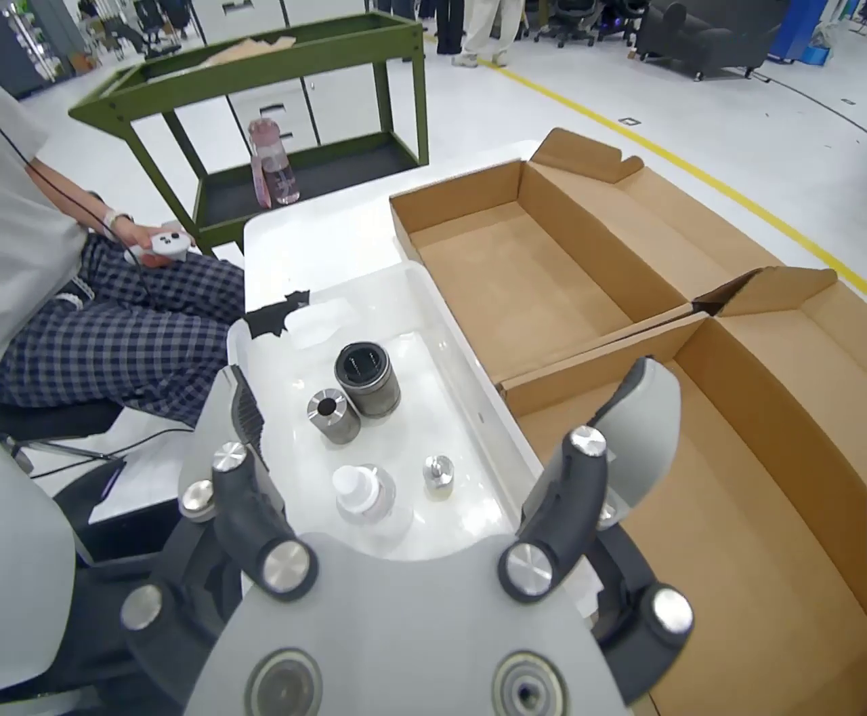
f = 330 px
### Edge to edge, how wide is the sleeve at (x=366, y=379) in centimetres? Answer in JSON.
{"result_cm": 4.7}

### need distance the knob at (x=437, y=475) to the sleeve at (x=366, y=379)
Give it in centimetres. Answer in JSON.
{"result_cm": 10.7}

### Along whichever side is longest, how long is the sleeve at (x=366, y=379) in centimetres? Answer in JSON.
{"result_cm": 8.1}

### Q: distance between the green cart at (x=271, y=68) and the cylinder at (x=331, y=414) in centimetres? Answer in JSON.
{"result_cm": 73.7}

### Camera-to-cylinder at (x=331, y=414) range in centimetres? Answer in JSON.
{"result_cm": 29.2}

